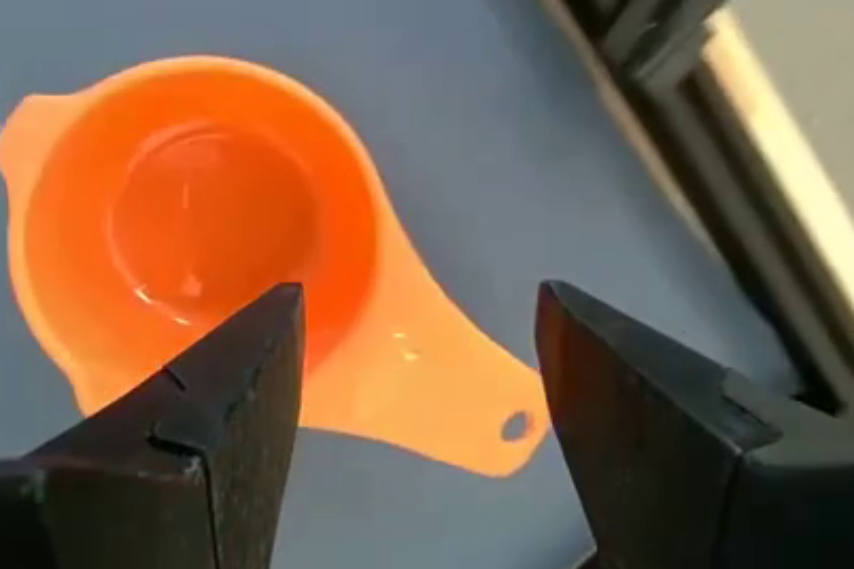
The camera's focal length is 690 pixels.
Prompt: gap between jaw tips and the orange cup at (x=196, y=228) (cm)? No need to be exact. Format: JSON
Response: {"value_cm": 12}

